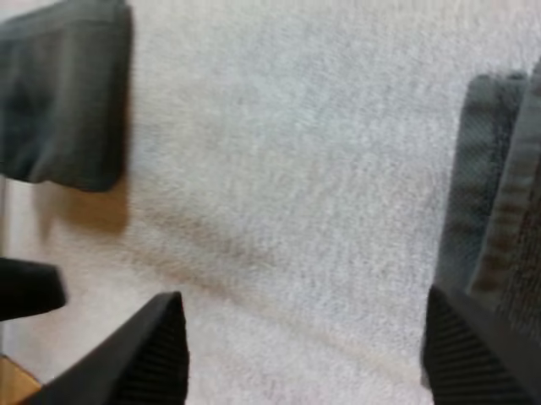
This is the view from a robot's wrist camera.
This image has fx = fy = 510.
[request] Is the distance from the camera to pixel (335, 136) smaller than the distance from the camera to pixel (145, 297)? Yes or no?
[reply] yes
[request] Estimate depth: pixel (409, 86). Answer in inches. Answer in a sentence.
[reply] The distance from the camera to pixel (409, 86) is 10.2 inches.
[request] Pixel (237, 342) — depth, in inches? Answer in a sentence.
[reply] From where the picture was taken, pixel (237, 342) is about 13.1 inches away.
[request] Pixel (518, 63) — depth, in inches? Answer in a sentence.
[reply] The z-distance from the camera to pixel (518, 63) is 8.9 inches.
